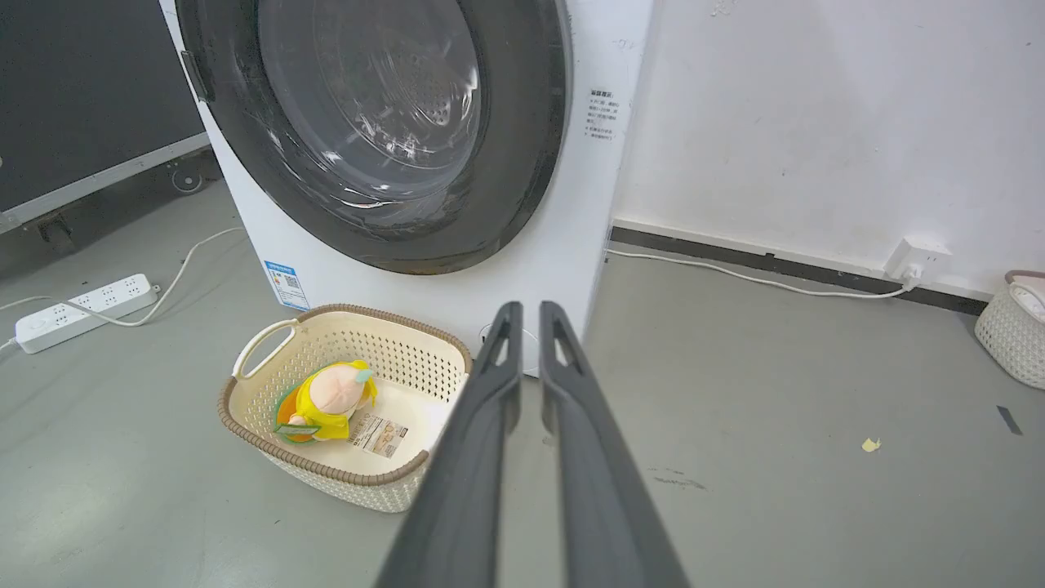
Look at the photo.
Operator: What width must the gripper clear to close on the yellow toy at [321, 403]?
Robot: 9.9 cm.
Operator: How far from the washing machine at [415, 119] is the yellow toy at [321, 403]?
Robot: 39.3 cm.
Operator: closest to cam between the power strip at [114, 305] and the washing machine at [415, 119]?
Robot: The washing machine.
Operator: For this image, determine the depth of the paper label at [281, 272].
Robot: 73.0 cm.
